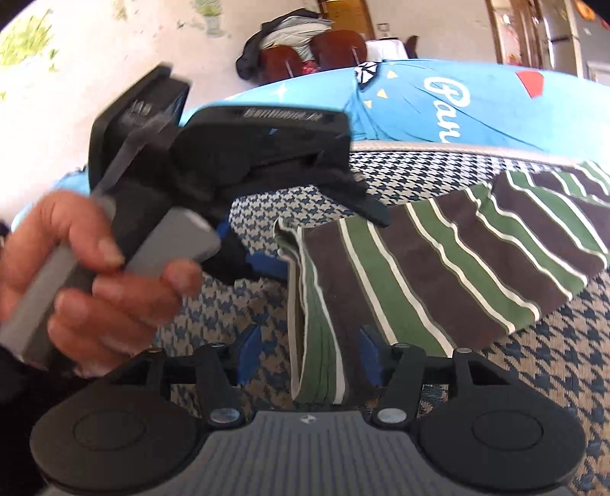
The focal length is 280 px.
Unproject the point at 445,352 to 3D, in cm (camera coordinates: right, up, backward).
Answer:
(8.8, -5.5, -16.0)

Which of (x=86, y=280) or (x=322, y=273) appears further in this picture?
(x=322, y=273)

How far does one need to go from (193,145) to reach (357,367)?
6.24 inches

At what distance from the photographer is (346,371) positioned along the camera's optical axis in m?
0.17

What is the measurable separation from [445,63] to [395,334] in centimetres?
51.2

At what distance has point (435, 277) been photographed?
0.21 m

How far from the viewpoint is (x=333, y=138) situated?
114 mm

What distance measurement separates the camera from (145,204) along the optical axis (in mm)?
125

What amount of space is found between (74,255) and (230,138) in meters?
0.09

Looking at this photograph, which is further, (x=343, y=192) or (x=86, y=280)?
(x=343, y=192)

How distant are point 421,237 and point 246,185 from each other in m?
0.18

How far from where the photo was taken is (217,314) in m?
0.24

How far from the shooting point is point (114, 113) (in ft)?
0.33

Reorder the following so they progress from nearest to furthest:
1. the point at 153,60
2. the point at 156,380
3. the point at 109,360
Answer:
the point at 156,380
the point at 109,360
the point at 153,60

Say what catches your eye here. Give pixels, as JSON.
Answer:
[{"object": "houndstooth cover", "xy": [553, 363]}]

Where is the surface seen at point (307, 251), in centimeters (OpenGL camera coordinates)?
(0.0, 1.3, -27.6)

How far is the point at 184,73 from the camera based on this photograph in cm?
124.0

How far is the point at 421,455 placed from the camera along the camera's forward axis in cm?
4.3
